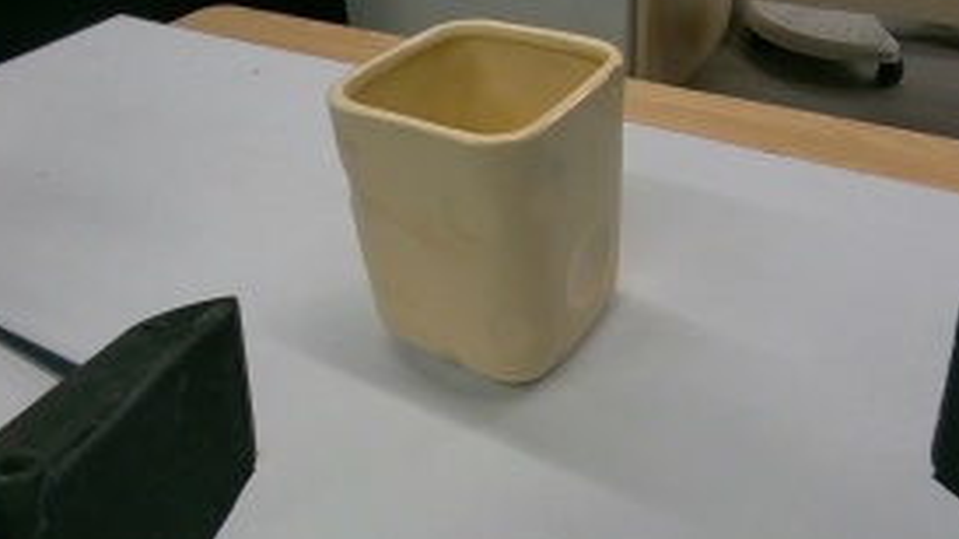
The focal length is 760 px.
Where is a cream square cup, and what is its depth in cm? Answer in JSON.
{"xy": [526, 134], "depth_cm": 22.1}
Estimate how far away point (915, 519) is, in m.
0.24
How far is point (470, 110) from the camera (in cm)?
30.8
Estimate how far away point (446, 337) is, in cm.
28.3
